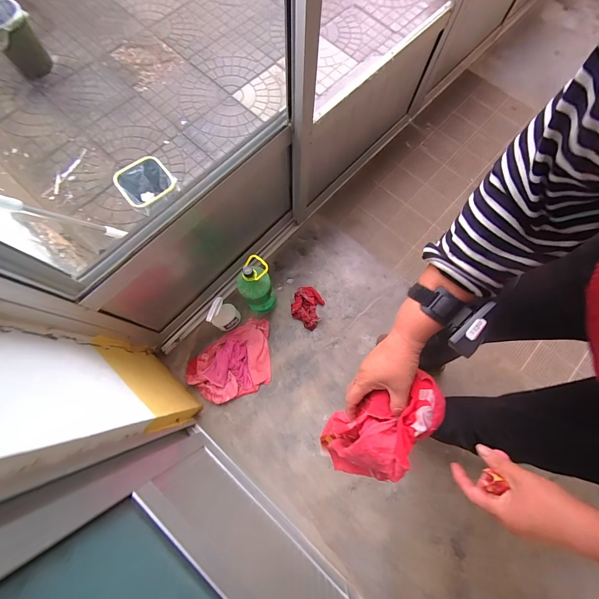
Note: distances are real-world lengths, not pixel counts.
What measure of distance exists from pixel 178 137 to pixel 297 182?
138.0cm

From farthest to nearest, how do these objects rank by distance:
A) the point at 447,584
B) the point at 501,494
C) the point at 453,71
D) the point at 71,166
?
the point at 71,166, the point at 453,71, the point at 447,584, the point at 501,494

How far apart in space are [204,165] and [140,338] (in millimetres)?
1400

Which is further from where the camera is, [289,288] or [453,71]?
[453,71]

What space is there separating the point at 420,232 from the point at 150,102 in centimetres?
213.6

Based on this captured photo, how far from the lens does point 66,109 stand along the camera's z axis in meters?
2.137

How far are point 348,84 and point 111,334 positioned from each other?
241.8cm

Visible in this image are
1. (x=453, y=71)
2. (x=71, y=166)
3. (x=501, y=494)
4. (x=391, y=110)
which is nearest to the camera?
(x=501, y=494)

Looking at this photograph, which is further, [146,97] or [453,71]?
[146,97]

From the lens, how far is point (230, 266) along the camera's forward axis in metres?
1.226

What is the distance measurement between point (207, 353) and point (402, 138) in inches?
58.13

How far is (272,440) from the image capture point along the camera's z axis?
3.412ft

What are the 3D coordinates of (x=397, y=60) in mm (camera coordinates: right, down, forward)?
(324, -781, 971)

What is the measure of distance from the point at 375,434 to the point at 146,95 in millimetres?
2754

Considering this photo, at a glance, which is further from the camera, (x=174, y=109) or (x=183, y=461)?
(x=174, y=109)

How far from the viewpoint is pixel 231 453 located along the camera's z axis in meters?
1.021

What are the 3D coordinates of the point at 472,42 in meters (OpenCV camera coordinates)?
(0.922, -1.363, 1.565)

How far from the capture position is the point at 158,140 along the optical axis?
2.040m

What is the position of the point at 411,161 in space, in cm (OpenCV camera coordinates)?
(56.2, -69.0, 146.9)

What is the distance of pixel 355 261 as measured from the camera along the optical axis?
128.9 cm

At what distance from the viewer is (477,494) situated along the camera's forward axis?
13.24 inches

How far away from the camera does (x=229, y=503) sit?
2.530 feet

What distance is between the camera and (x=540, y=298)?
0.583 metres
